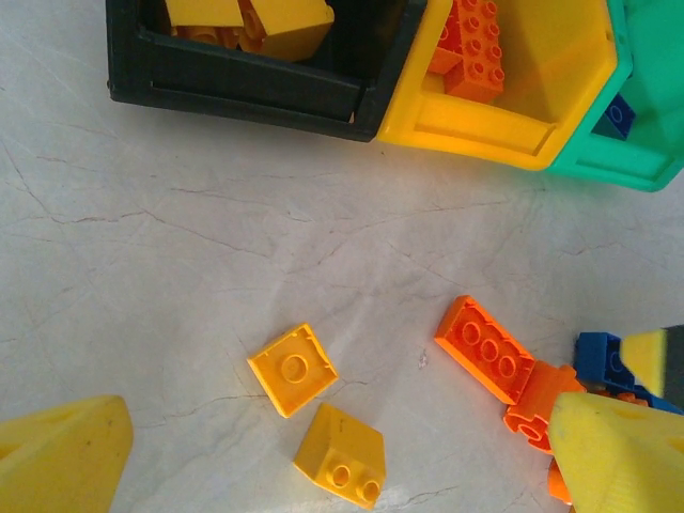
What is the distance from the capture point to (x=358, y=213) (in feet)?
0.771

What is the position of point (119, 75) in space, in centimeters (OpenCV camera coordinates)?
(-8.4, -7.0, 16.0)

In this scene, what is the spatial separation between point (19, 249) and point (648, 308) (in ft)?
1.342

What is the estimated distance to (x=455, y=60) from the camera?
253mm

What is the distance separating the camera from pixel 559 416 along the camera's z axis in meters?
0.090

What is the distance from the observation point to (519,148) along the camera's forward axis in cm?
24.3

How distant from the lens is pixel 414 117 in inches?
8.13

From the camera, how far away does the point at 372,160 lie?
0.244 m

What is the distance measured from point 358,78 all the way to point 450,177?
93mm

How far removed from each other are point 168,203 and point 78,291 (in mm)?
53

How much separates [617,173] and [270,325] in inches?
9.88

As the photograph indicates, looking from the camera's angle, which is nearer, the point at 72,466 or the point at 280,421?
the point at 72,466

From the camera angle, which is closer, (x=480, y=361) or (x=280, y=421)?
(x=280, y=421)

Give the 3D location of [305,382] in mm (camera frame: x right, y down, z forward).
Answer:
(-14, 58, 194)

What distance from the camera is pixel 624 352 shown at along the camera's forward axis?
24.0 cm

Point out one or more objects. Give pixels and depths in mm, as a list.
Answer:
- blue brick (618, 112): 313 mm
- long orange lego (486, 347): 247 mm

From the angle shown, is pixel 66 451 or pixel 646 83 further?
pixel 646 83

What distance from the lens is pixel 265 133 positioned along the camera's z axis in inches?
8.65
